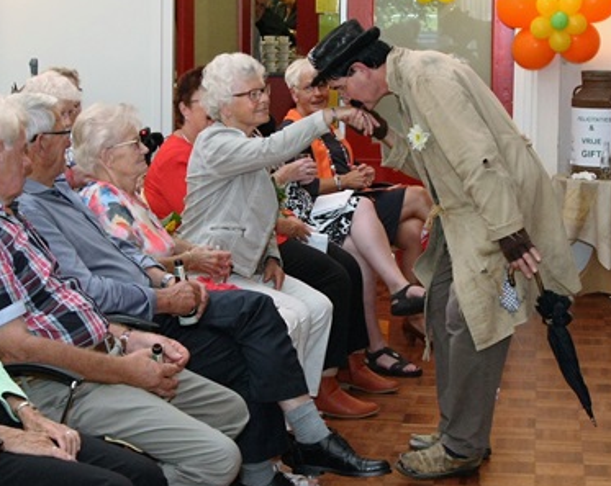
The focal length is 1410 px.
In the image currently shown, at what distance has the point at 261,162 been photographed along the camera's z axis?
4700 mm

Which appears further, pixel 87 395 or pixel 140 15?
pixel 140 15

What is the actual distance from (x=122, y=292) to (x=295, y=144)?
0.94m

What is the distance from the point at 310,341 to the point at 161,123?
4456 millimetres

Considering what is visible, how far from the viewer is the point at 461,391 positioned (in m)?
4.55

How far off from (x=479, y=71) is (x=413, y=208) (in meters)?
2.50

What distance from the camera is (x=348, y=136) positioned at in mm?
9172

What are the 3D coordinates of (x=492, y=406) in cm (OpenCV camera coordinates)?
(61, 54, 461)

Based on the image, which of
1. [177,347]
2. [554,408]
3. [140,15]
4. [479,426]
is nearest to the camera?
[177,347]

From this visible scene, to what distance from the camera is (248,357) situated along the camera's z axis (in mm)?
4252

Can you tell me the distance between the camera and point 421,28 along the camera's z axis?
29.2ft

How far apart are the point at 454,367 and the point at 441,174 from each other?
2.07 ft

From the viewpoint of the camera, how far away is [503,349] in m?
4.55

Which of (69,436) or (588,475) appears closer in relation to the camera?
(69,436)

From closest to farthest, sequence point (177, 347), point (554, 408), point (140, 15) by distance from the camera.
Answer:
point (177, 347) → point (554, 408) → point (140, 15)

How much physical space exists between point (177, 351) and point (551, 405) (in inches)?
87.4

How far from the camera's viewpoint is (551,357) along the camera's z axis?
6488 mm

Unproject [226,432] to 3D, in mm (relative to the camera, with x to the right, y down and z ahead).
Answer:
(-219, 531, 3962)

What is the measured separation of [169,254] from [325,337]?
73cm

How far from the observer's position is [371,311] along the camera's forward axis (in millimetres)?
6024

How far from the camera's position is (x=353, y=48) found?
175 inches

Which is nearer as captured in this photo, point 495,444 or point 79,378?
point 79,378

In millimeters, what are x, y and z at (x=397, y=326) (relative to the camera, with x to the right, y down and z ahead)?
(463, 421, 7106)
